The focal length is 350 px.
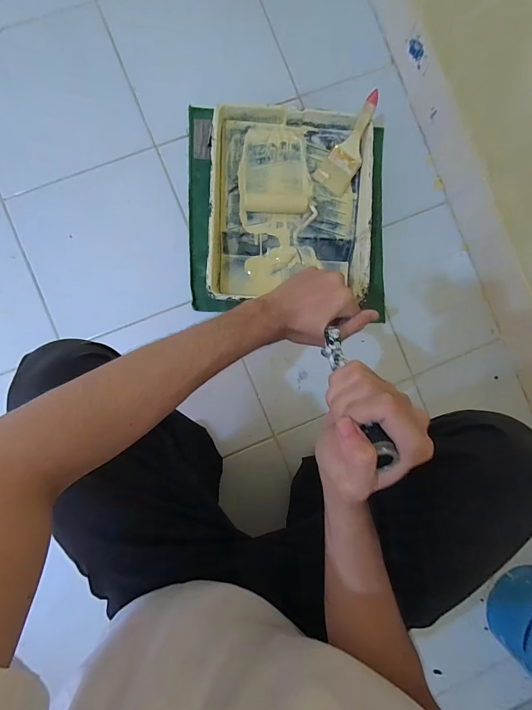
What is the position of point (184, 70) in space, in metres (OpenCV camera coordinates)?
(-0.154, -0.537, 0.652)

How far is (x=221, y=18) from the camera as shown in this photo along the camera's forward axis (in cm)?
64.8

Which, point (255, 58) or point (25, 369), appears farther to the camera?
point (255, 58)

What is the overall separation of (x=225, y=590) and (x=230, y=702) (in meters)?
0.158

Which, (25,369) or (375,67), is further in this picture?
(375,67)

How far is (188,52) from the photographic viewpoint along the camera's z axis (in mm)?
648

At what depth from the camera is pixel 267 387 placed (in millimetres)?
669

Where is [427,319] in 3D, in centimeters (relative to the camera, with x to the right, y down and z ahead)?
(31.9, -7.1, 68.6)

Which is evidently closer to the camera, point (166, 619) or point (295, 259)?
point (166, 619)

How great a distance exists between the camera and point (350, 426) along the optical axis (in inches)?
9.67

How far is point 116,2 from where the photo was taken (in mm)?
630

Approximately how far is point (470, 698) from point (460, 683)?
0.093 ft

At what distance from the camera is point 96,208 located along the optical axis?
2.111ft

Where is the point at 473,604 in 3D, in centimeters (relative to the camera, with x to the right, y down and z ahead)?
(41.4, 49.6, 68.8)

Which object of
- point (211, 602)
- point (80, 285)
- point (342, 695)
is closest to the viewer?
point (342, 695)

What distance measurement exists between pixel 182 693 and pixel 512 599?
0.692 m

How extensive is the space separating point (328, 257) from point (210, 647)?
59.2cm

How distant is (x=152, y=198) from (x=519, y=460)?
682mm

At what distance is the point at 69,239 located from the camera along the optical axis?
25.28 inches

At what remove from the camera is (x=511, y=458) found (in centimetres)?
32.5

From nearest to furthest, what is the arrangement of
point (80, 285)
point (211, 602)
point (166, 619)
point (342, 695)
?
point (342, 695)
point (166, 619)
point (211, 602)
point (80, 285)

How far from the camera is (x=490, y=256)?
65.0cm

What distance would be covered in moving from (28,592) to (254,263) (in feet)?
1.855
